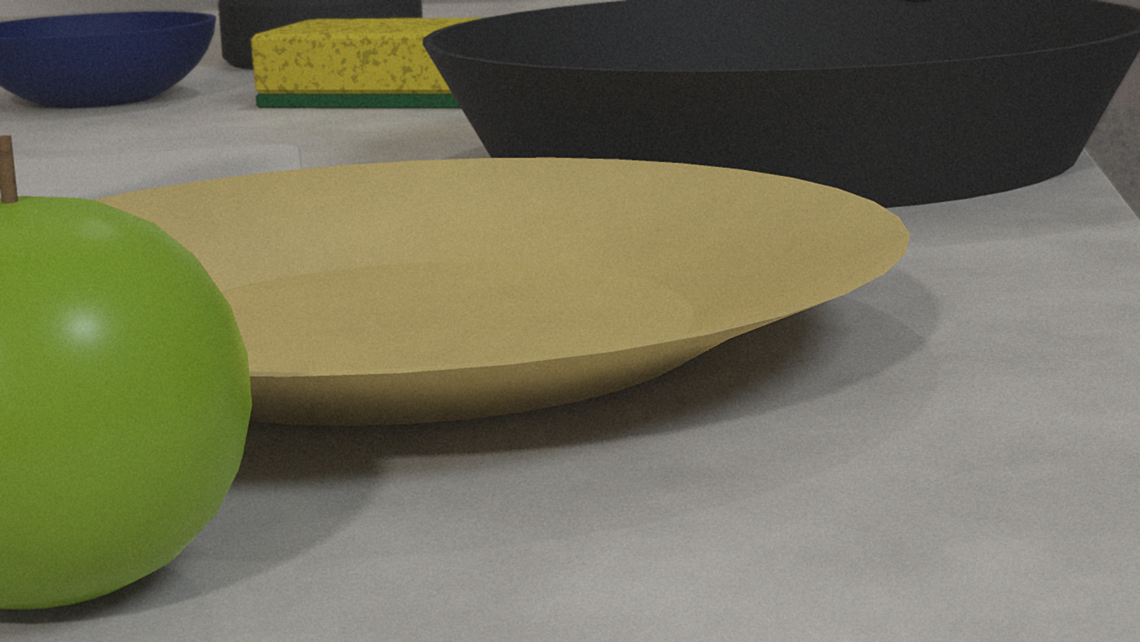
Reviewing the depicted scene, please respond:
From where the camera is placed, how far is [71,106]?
0.894m

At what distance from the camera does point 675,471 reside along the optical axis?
0.379 meters

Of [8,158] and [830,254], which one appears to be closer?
[8,158]

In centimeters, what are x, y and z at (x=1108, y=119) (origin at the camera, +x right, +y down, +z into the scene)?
(126.1, -47.2, 485.7)

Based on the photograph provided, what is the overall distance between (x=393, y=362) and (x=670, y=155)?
0.605 feet

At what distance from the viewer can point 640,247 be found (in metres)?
0.525

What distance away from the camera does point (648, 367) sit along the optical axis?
0.413 metres

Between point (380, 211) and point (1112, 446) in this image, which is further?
point (380, 211)

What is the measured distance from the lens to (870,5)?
0.793m

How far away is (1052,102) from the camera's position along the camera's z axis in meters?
0.610

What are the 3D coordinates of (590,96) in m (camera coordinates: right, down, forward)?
(0.006, -0.065, 0.600)

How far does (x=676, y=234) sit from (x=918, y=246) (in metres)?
0.074

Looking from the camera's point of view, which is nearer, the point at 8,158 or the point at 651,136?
the point at 8,158

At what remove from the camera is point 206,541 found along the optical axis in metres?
0.352

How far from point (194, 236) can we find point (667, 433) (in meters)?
0.182

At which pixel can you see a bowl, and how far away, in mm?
(101,57), 865 mm

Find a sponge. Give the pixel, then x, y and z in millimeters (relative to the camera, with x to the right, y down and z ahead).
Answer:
(350, 65), at (-90, -105, 855)

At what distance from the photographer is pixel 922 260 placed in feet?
1.773

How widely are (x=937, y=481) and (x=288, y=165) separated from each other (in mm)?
396
